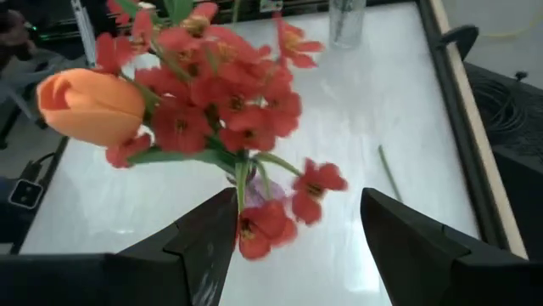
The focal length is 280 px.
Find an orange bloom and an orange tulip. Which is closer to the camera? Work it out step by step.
Orange bloom: at (115, 155), depth ~ 17.0 cm
Orange tulip: at (91, 103), depth ~ 11.9 cm
Comparison: 11.9 < 17.0
Closer to the camera: orange tulip
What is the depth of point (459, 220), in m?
0.369
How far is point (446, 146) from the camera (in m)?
0.421
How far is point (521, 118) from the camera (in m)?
0.687
